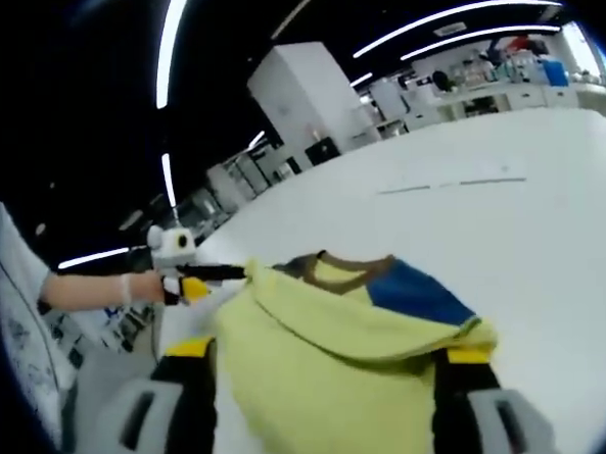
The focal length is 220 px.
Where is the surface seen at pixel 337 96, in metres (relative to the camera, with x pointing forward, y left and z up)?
(2.705, -0.460, 1.934)

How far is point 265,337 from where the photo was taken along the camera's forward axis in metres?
0.212

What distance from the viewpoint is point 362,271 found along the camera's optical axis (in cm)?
22.1

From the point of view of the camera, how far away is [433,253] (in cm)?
18.8

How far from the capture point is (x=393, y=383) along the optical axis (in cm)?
10.3

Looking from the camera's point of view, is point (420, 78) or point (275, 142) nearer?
point (275, 142)

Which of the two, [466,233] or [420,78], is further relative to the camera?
[420,78]

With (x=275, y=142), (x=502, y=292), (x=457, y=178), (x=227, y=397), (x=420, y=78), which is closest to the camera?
(x=502, y=292)

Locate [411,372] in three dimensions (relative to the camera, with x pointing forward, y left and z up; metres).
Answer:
(0.102, -0.068, -0.094)

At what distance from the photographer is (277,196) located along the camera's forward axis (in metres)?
1.122

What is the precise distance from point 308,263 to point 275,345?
0.136 m

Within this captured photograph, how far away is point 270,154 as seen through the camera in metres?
5.267

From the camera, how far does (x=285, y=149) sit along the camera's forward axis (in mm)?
3389

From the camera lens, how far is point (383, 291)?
0.178 metres

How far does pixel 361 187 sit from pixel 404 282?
13.40 inches

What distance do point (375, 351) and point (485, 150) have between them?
0.420 meters

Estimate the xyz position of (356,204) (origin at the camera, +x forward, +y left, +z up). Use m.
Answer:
(0.403, -0.102, 0.044)

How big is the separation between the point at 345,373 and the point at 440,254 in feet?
0.475

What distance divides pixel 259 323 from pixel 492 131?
65.1 cm

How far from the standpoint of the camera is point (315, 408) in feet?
0.367

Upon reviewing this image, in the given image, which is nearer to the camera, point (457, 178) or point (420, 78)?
point (457, 178)

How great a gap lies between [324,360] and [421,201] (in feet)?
0.836

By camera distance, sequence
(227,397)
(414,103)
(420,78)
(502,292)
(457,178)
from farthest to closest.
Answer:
(420,78), (414,103), (457,178), (227,397), (502,292)
